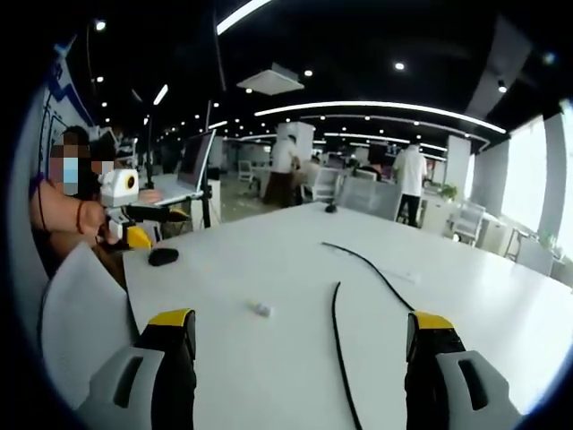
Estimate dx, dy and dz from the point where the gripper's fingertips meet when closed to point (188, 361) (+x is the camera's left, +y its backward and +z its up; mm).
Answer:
(55, 63, -5)

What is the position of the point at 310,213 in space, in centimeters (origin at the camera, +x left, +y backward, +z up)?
(-8.6, -103.4, 4.9)

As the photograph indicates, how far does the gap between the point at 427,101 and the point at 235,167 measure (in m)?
5.39

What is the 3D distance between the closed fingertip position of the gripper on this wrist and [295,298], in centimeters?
28.0

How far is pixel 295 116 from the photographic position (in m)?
5.27

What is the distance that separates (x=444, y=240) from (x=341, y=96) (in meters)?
4.07

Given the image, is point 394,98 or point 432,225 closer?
point 432,225

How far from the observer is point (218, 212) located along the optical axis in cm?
214.6

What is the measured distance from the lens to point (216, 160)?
17.070 ft

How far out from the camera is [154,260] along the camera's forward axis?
41.4 centimetres

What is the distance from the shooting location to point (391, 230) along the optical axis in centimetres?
87.3

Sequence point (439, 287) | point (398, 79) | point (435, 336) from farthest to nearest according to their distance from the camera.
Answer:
point (398, 79) → point (439, 287) → point (435, 336)

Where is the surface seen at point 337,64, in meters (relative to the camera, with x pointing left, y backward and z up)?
(-0.700, -2.272, 2.592)

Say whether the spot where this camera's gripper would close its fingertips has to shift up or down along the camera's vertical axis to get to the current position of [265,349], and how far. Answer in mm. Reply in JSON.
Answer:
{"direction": "down", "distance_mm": 143}

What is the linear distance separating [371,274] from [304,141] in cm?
499.6

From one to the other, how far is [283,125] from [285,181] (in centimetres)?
221.5

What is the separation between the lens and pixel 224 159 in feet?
17.35

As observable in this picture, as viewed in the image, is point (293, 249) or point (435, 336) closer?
point (435, 336)

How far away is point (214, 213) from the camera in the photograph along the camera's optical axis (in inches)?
79.60

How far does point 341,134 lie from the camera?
5.29 metres

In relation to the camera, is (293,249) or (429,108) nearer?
(293,249)

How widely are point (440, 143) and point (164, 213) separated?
713.3 cm

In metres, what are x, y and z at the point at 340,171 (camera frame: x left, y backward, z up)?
(-0.759, -2.991, 0.839)

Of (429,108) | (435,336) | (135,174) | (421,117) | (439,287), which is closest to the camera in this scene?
(435,336)

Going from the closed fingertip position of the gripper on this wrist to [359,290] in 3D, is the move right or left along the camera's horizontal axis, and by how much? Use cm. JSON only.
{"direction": "right", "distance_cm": 15.3}

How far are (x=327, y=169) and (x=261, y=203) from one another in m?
1.84

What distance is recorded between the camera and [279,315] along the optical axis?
1.098 ft
